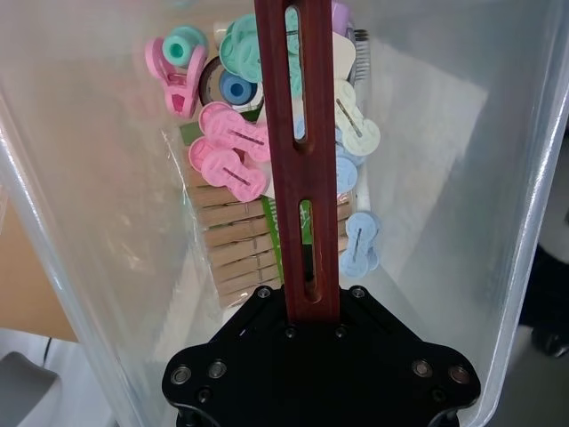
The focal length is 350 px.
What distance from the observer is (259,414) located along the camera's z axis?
97mm

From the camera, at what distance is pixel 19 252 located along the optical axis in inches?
18.08

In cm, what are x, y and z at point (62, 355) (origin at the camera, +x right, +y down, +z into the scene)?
(-42.2, 27.2, 66.3)

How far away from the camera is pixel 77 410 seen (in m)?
0.66

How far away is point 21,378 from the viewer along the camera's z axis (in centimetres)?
50.6

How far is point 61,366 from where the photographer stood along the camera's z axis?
667mm

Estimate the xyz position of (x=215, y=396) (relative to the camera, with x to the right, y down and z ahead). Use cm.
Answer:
(-2.0, 5.4, 10.3)

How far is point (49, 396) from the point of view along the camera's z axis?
51.4 cm

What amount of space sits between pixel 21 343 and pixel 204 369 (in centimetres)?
71.3

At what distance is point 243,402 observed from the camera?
0.10 metres

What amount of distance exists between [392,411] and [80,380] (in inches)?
30.38

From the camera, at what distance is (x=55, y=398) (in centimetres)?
53.0

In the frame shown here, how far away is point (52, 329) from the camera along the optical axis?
0.50m

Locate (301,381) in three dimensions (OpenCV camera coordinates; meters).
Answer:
(0.006, 0.051, 0.106)
